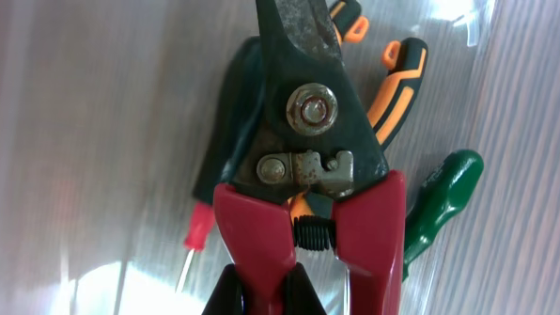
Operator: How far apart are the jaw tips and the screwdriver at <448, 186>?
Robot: roughly 0.103m
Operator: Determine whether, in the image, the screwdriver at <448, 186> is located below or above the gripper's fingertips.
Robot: above
